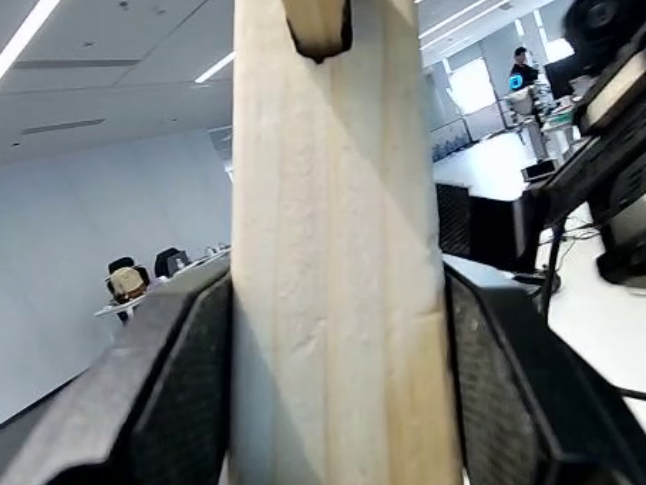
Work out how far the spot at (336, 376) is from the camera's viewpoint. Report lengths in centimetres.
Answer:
7.8
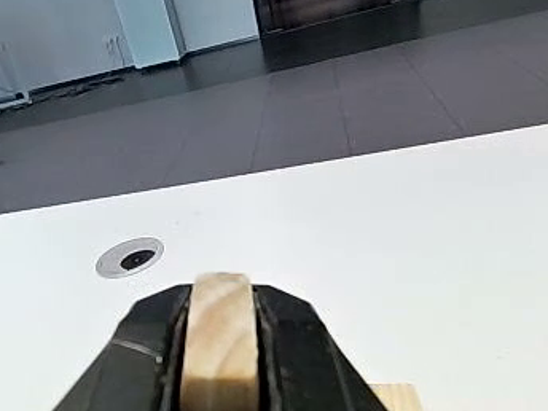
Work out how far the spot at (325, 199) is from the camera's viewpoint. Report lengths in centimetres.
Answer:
41.5
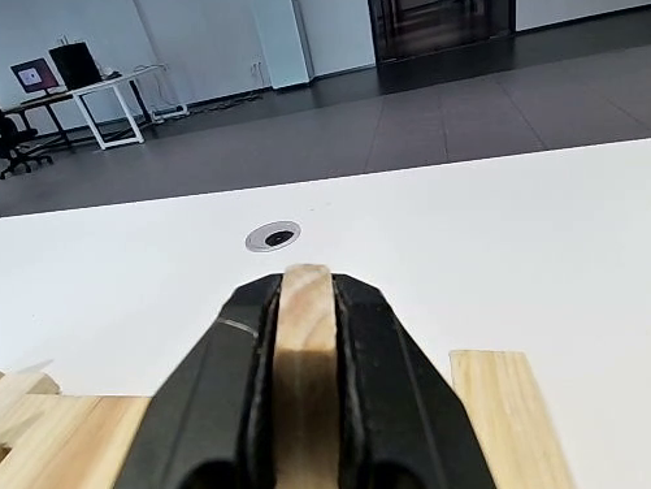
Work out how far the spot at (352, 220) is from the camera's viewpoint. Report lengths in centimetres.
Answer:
39.1
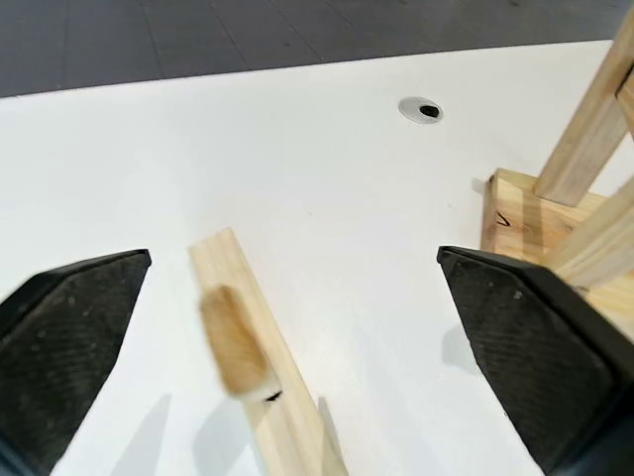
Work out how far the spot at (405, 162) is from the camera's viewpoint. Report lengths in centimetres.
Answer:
35.1
